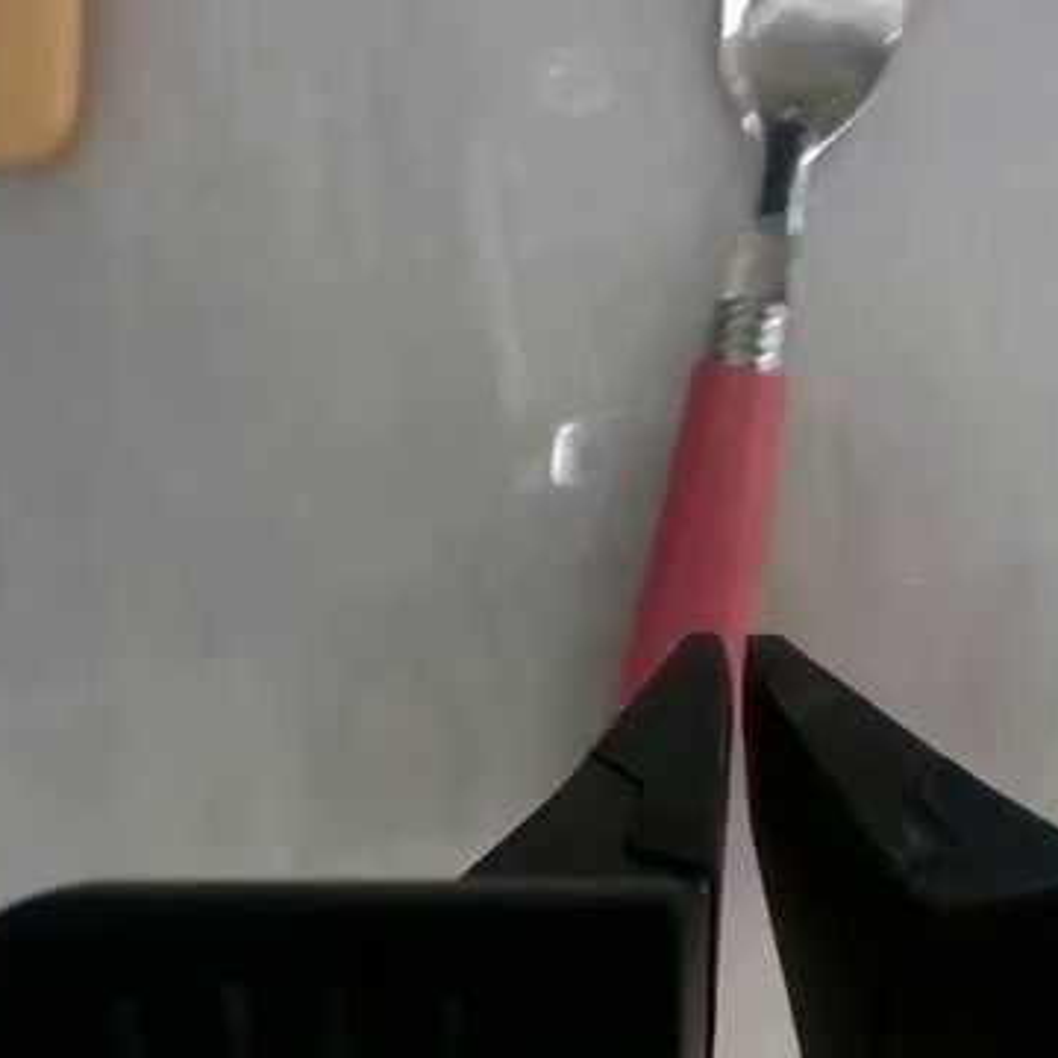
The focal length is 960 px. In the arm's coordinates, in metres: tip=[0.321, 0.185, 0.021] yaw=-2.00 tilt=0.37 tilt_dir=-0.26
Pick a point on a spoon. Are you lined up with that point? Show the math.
Spoon: at (800, 45)
Going straight down, the gripper lands at: (748, 657)
Offset right in the image ≈ 0.008 m
Offset up in the image ≈ 0.088 m
Image right, in the arm's axes = (cos(yaw), sin(yaw)) = (cos(-2.00), sin(-2.00)) = (-0.416, -0.909)
Image up, in the arm's axes = (-sin(yaw), cos(yaw)) = (0.909, -0.416)
Move = offset right × image right + offset up × image up = 0.008 × (-0.416, -0.909) + 0.088 × (0.909, -0.416) = (0.077, -0.044) m
Target = tip + move = (0.321, 0.185) + (0.077, -0.044) = (0.398, 0.141) m
Distance to move = √(0.077² + (-0.044)²) = 0.089 m
Lined up (within 0.02 m)? 0.089 ≥ 0.02, so no
